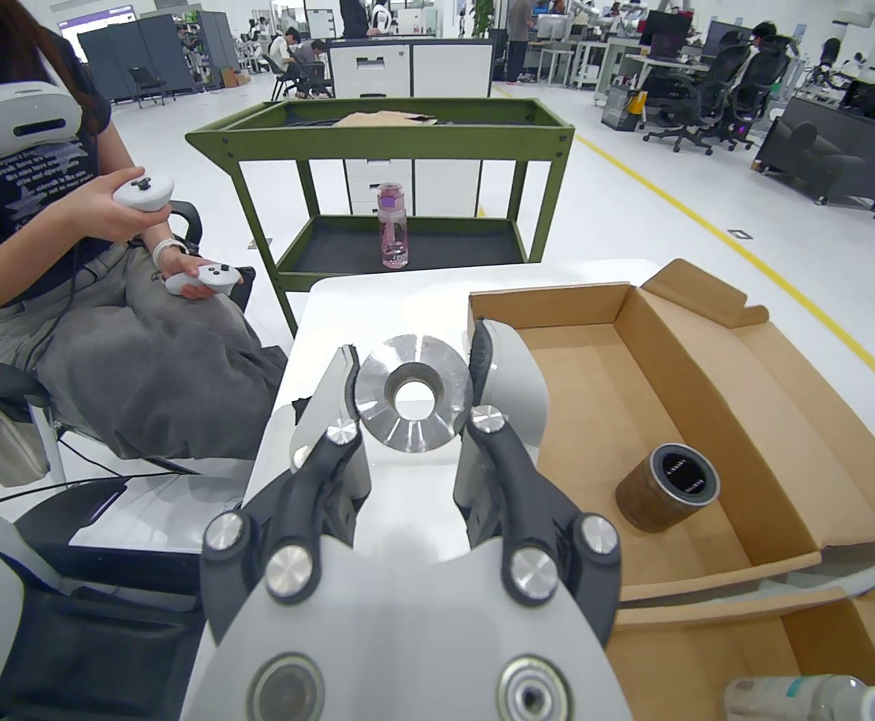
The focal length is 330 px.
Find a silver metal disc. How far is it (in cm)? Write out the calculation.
Location: (405, 359)
Endpoints: (355, 393), (472, 393)
Size in the image = 472 - 355 = 117 px
True size ≈ 3.8 cm
Distance = focal length × true size / size in the image = 330 × 3.8 / 117 = 10.7 cm
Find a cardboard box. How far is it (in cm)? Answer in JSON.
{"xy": [670, 359], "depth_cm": 34.9}
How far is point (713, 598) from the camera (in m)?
0.19
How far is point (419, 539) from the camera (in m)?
0.29
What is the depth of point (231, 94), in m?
4.81
